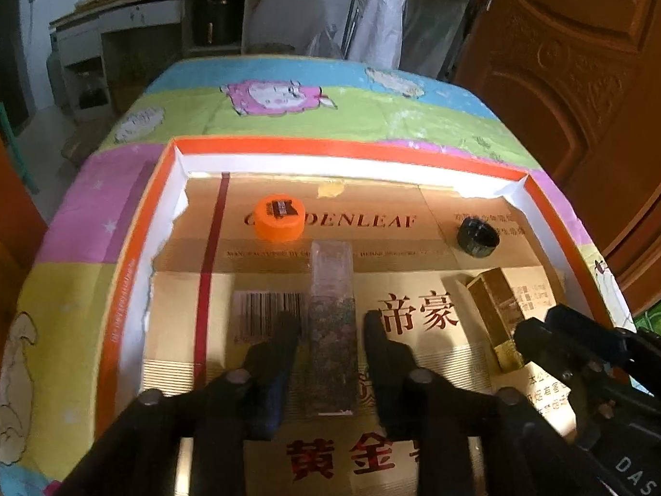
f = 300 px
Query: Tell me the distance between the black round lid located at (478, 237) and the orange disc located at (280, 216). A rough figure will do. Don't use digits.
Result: Five inches.
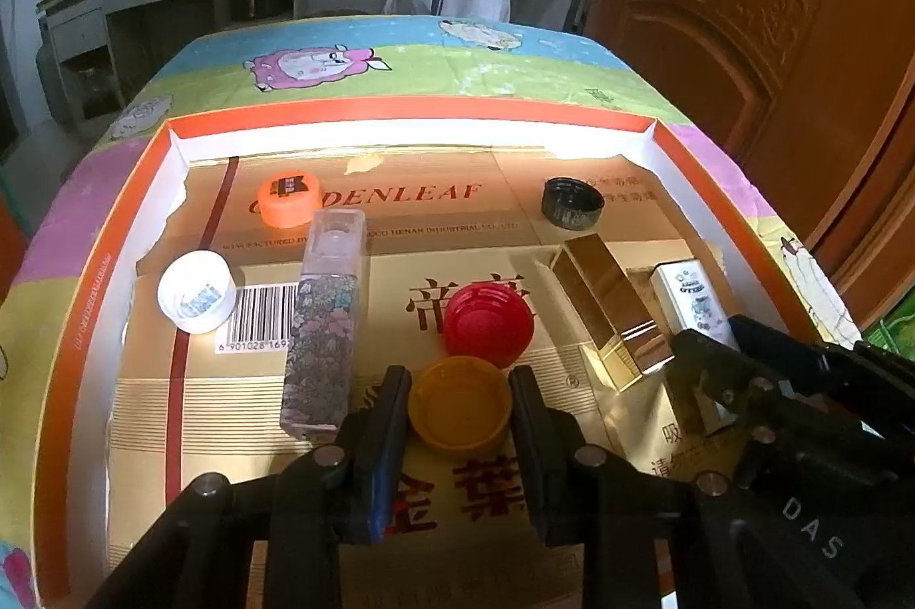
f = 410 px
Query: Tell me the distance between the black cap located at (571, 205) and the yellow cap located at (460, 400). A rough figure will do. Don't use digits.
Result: Four inches.
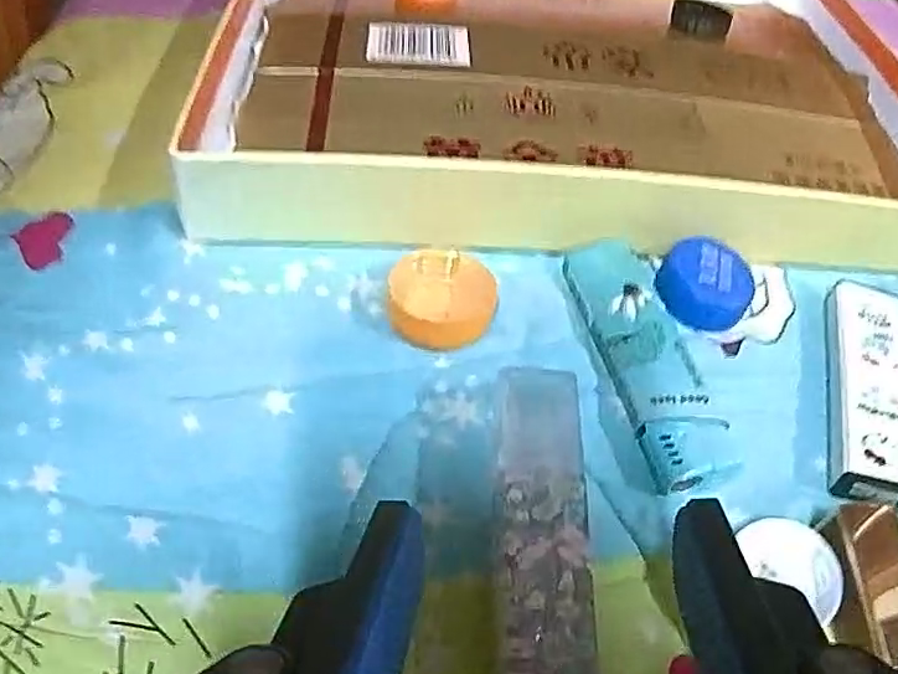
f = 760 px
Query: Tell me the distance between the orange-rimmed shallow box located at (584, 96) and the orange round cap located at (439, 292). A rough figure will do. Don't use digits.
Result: Five inches.
